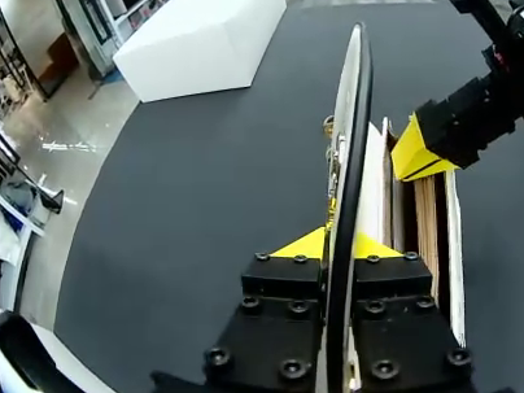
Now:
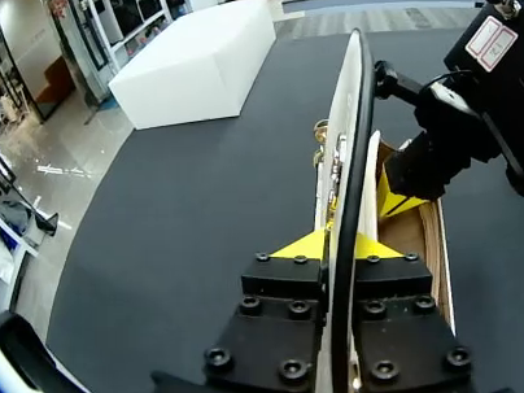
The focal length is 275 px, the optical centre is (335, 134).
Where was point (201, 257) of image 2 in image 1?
[212, 236]
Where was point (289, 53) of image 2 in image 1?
[301, 22]
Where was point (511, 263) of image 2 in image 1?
out of view
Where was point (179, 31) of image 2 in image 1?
[184, 2]
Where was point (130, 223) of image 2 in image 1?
[136, 201]
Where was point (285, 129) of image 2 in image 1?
[299, 100]
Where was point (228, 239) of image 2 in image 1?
[240, 216]
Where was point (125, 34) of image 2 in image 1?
[128, 7]
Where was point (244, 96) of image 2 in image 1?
[255, 66]
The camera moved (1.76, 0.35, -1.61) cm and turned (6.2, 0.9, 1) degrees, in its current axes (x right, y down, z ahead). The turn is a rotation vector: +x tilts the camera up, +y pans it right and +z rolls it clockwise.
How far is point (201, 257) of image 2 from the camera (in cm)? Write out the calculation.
In image 1: (212, 236)
Lens distortion: too large to triangulate
Estimated depth ≈ 31.3 cm
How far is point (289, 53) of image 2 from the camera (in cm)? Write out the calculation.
In image 1: (301, 22)
Lens distortion: too large to triangulate
Estimated depth ≈ 71.5 cm
